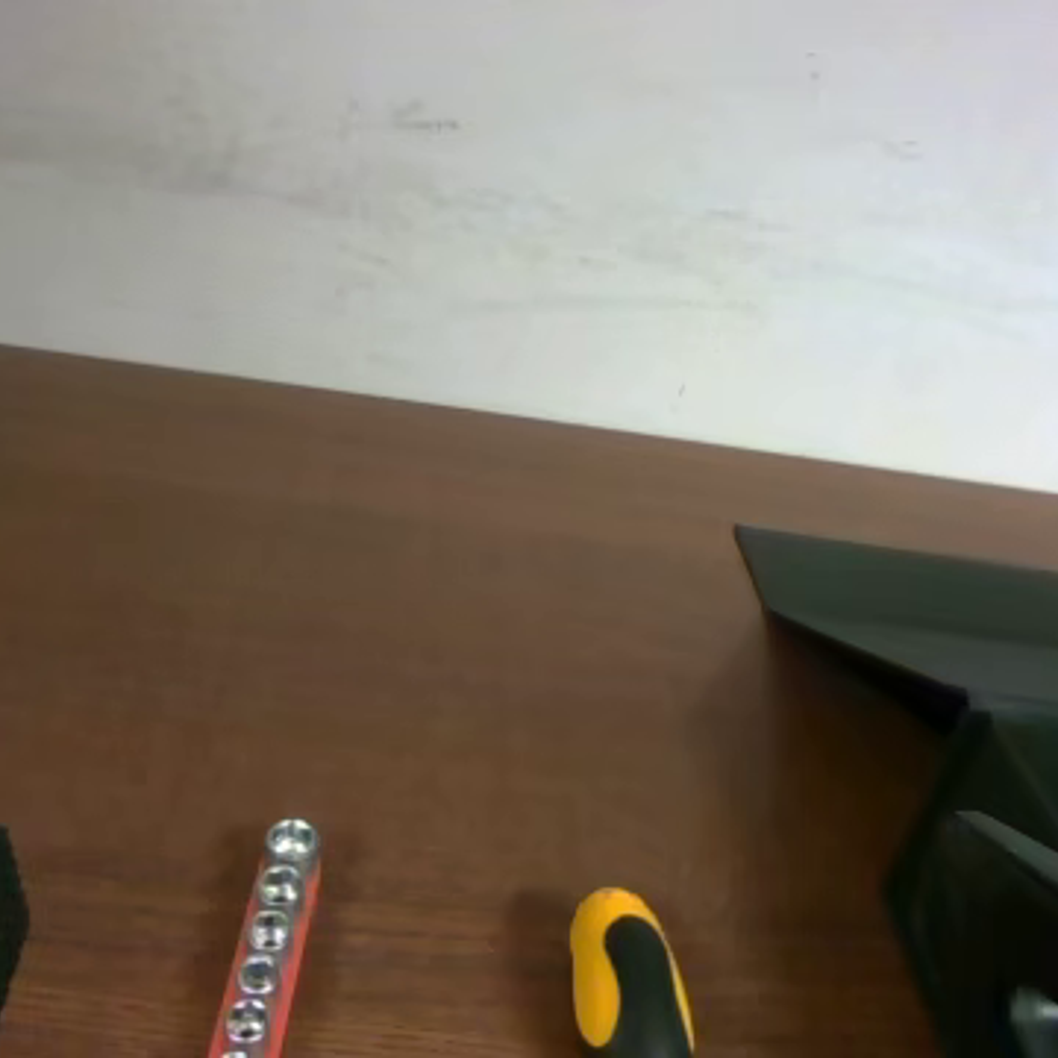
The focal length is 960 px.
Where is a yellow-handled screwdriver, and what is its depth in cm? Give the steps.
Location: (630, 985)
Opposite edges: (573, 977), (678, 970)
Apparent size = sqrt((678 - 573)**2 + (977 - 970)**2) = 105 px
Real size ~ 2.8 cm
Distance = focal length * real size / apparent size = 960 * 2.8 / 105 = 25.6 cm
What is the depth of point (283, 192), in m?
0.566
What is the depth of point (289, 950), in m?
0.249
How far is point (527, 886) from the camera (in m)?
0.303
